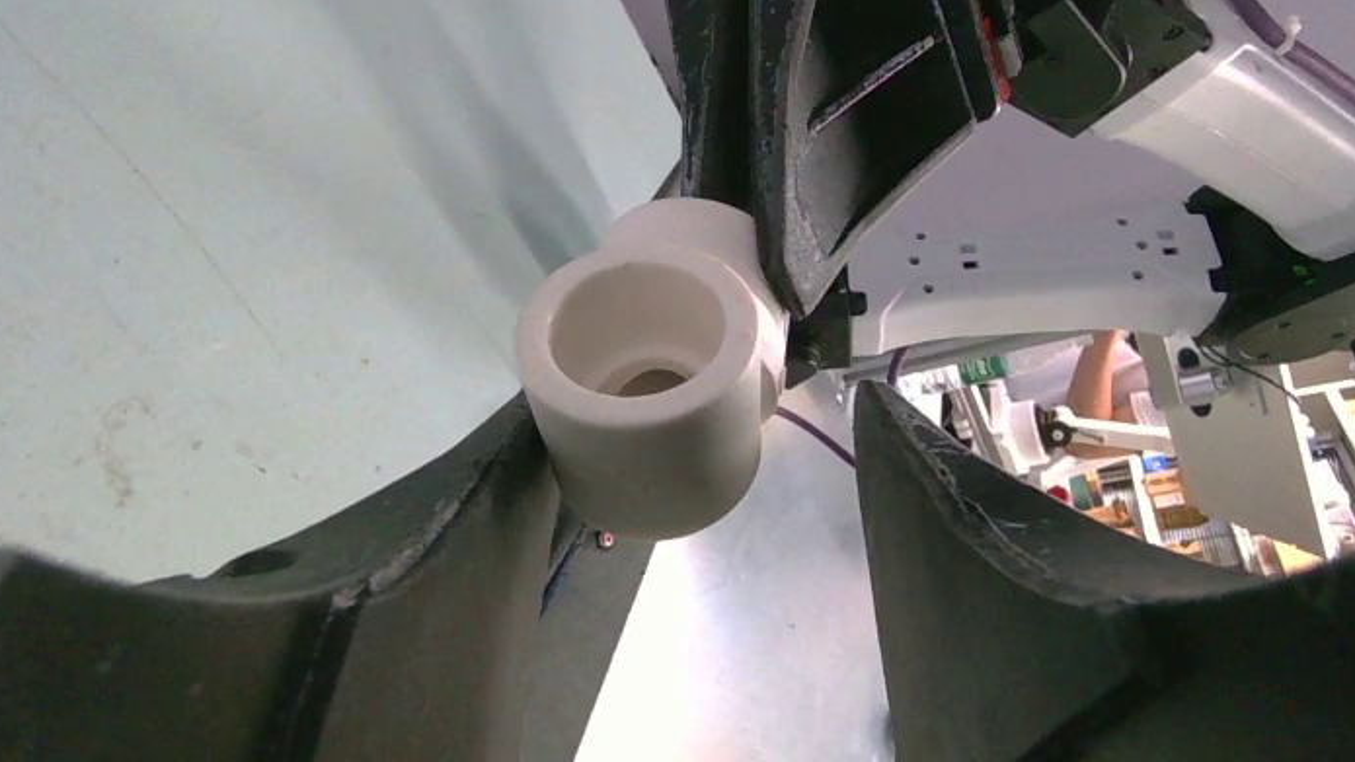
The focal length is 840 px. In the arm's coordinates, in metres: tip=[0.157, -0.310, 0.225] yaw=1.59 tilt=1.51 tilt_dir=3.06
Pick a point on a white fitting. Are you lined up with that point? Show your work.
White fitting: at (654, 324)
Going straight down, the gripper lands at: (65, 565)
Offset right in the image: about -0.029 m (measured parallel to the ground, though from here the point appears right of the landing spot)
Offset up in the image: about -0.001 m
Image right, in the arm's axes = (cos(yaw), sin(yaw)) = (cos(1.59), sin(1.59)) = (-0.019, 1.000)
Image up, in the arm's axes = (-sin(yaw), cos(yaw)) = (-1.000, -0.019)
Move = offset right * image right + offset up * image up = -0.029 * (-0.019, 1.000) + (-0.001) * (-1.000, -0.019) = (0.002, -0.029) m
Target = tip + move = (0.157, -0.310) + (0.002, -0.029) = (0.159, -0.339) m
Distance to move = sqrt(0.002^2 + (-0.029)^2) = 0.029 m
Lined up (within 0.02 m)? 0.029 >= 0.02, so no
